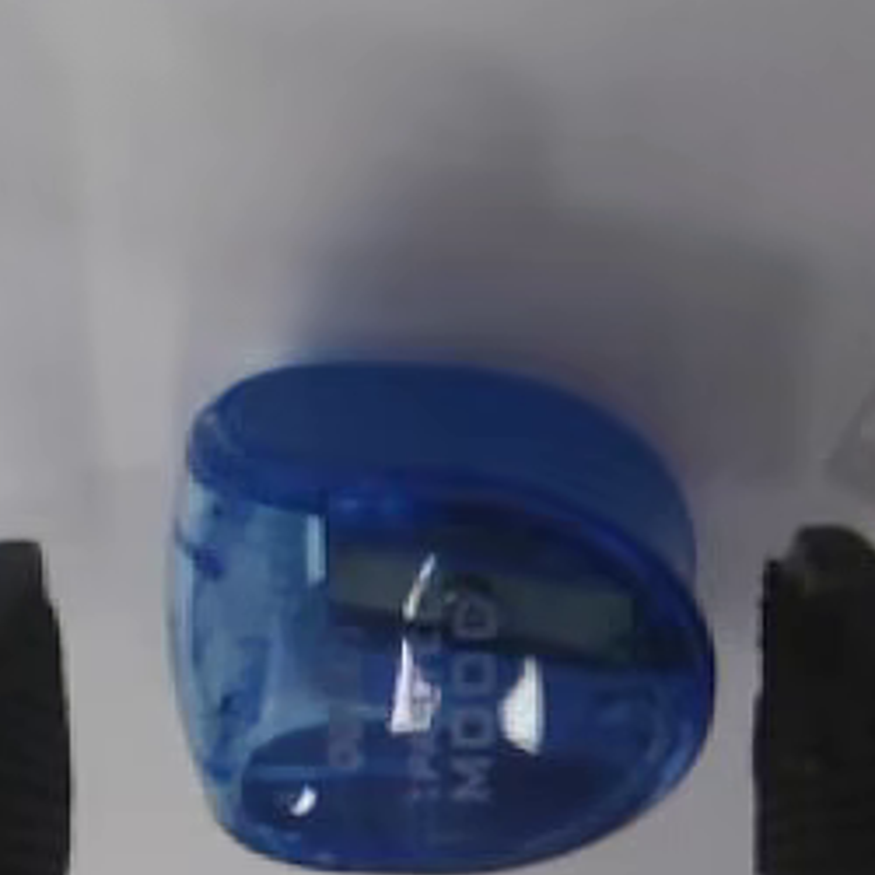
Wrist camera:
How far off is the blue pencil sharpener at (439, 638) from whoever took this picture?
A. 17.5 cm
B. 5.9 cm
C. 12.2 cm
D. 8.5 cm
C.
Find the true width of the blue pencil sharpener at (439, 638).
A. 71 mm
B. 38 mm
B.
